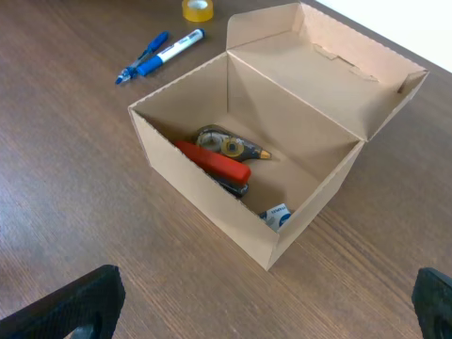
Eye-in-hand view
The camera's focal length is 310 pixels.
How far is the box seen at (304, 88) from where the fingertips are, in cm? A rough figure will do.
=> 28 cm
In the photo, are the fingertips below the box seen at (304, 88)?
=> yes
